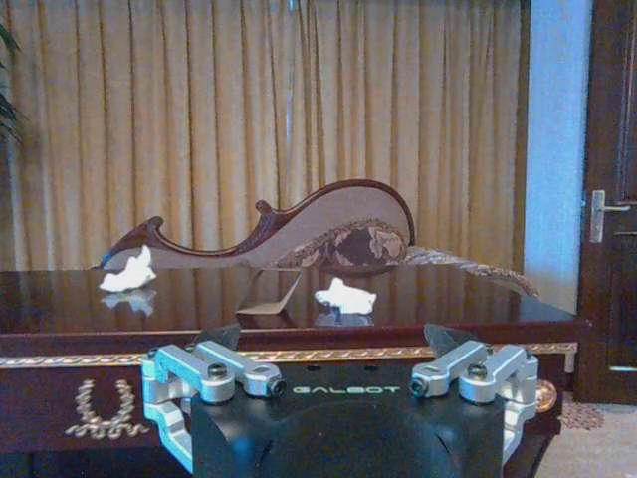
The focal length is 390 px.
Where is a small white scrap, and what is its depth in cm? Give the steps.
Location: (348, 299)
Opposite edges: (327, 290), (372, 309)
Size in pixels = √((372 - 327)² + (309 - 290)²) = 49 px
Real size ≈ 6.9 cm
Distance = focal length × real size / size in pixels = 390 × 6.9 / 49 = 54.9 cm
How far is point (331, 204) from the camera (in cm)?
204.8
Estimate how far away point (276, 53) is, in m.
2.496
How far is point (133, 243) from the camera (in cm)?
201.7
